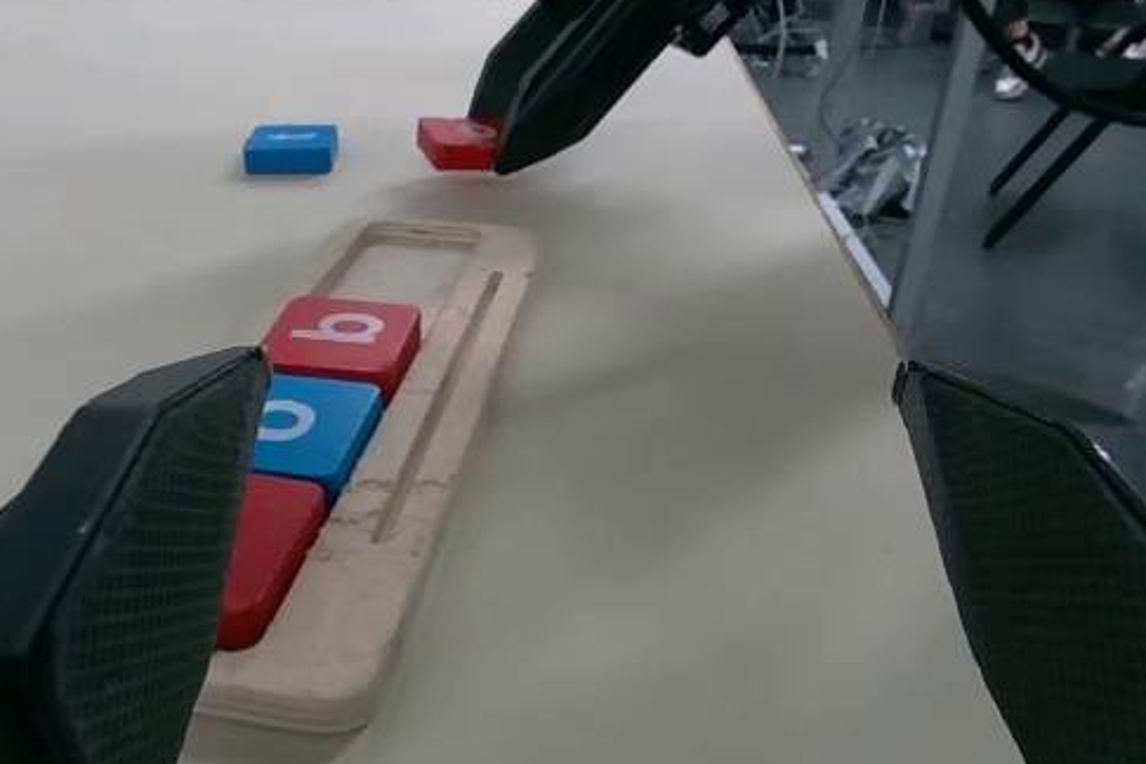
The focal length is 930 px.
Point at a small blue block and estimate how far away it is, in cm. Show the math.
Position in the image: (274, 147)
Opposite edges: (244, 149), (336, 149)
Size in pixels = 336 - 244 = 92 px
Physical size ≈ 3.0 cm
Depth = focal length × physical size / size in pixels = 930 × 3.0 / 92 = 30.3 cm
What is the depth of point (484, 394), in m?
0.175
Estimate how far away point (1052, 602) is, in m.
0.069
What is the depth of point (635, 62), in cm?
25.5
